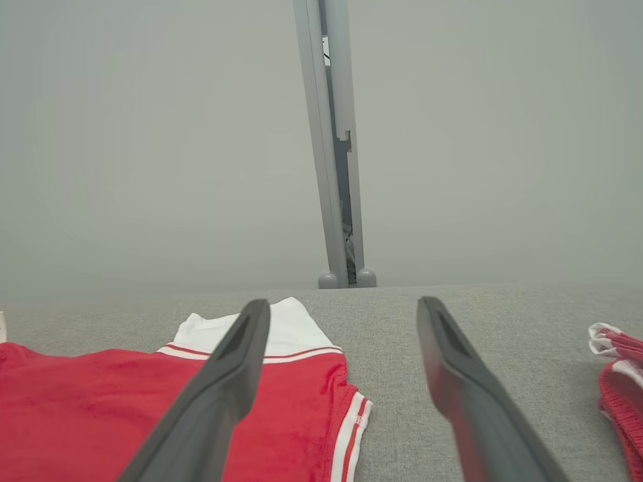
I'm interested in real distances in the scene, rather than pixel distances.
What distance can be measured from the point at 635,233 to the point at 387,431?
25.86 inches

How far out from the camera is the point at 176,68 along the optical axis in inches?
24.56

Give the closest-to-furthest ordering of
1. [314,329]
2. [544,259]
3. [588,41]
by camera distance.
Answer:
[314,329], [588,41], [544,259]

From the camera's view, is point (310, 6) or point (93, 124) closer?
point (310, 6)

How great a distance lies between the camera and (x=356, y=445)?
0.212m

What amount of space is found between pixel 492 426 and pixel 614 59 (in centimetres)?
68.6

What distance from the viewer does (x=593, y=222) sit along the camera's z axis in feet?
2.022

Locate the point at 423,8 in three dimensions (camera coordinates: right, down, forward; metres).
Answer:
(0.149, -0.338, 0.551)

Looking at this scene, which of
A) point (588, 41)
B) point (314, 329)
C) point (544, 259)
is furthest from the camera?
point (544, 259)

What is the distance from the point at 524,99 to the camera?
0.569 metres

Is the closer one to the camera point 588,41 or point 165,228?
point 588,41

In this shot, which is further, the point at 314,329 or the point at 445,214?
the point at 445,214

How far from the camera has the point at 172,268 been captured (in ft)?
2.474

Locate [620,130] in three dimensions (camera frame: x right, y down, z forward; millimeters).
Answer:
(472, -175, 559)

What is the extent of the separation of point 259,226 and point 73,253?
1.311 ft

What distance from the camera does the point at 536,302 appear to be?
0.355 meters

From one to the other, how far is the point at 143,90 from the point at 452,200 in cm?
55.7

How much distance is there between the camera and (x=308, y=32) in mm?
586

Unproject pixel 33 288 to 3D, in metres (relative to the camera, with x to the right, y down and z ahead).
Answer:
(-0.629, 0.103, 0.805)

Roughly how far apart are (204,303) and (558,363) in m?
0.359

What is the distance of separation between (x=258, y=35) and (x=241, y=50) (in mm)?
34

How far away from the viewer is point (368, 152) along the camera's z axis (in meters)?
0.638

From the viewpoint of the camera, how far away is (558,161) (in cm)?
59.1
